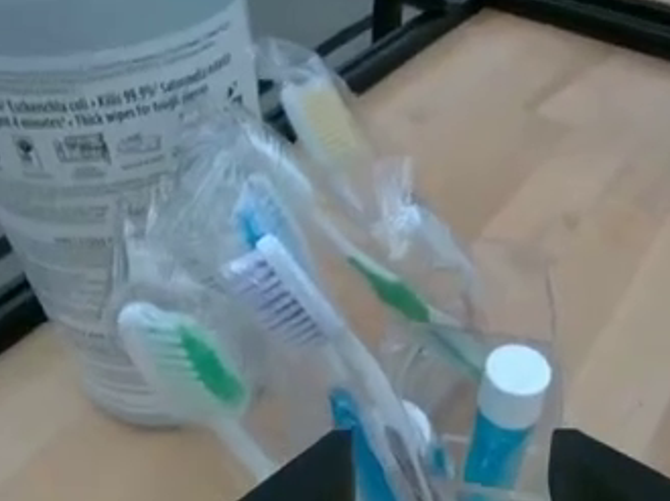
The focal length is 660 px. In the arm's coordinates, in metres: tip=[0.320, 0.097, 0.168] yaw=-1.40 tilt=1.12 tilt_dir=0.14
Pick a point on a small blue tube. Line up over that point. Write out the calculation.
Small blue tube: pixel (492, 431)
Spot straight below the gripper: below the picture
Gap right in the picture ≈ 0.031 m
Gap up in the picture ≈ 0.075 m
Picture right, in the arm's axes = (cos(yaw), sin(yaw)) = (cos(-1.40), sin(-1.40)) = (0.170, -0.985)
Picture up, in the arm's axes = (-sin(yaw), cos(yaw)) = (0.985, 0.170)
Move = gap right × picture right + gap up × picture up = 0.031 × (0.170, -0.985) + 0.075 × (0.985, 0.170) = (0.079, -0.018) m
Target = tip + move = (0.320, 0.097) + (0.079, -0.018) = (0.399, 0.079) m
Length of the move = √(0.079² + (-0.018)²) = 0.081 m
Lined up before moving (within 0.02 m)? 0.081 ≥ 0.02, so no
